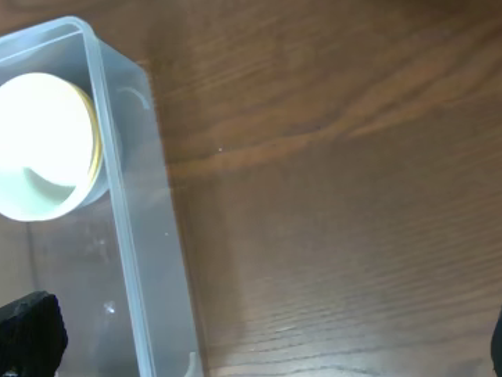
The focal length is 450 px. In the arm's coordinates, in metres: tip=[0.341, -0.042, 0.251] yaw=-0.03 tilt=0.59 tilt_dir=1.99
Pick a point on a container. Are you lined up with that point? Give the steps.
Container: pixel (99, 255)
Going straight down, the gripper lands at: (368, 248)
Offset right in the image ≈ -0.241 m
Offset up in the image ≈ -0.013 m
Image right, in the arm's axes = (cos(yaw), sin(yaw)) = (cos(-0.03), sin(-0.03)) = (1.000, -0.030)
Image up, in the arm's axes = (-sin(yaw), cos(yaw)) = (0.030, 1.000)
Move = offset right · image right + offset up · image up = -0.241 · (1.000, -0.030) + (-0.013) · (0.030, 1.000) = (-0.241, -0.006) m
New position = tip + move = (0.341, -0.042) + (-0.241, -0.006) = (0.100, -0.048) m
Distance to move = √((-0.241)² + (-0.006)²) = 0.241 m
Lined up (within 0.02 m)? 0.241 ≥ 0.02, so no
